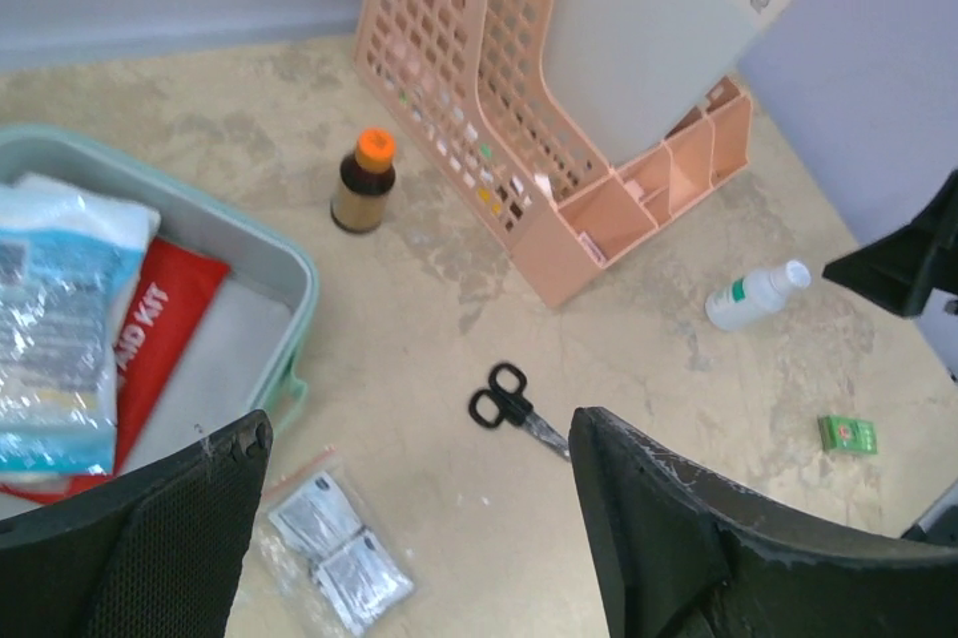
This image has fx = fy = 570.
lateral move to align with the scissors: Right: 52 mm.
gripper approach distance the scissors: 193 mm.
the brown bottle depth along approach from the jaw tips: 294 mm.
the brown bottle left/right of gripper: Left.
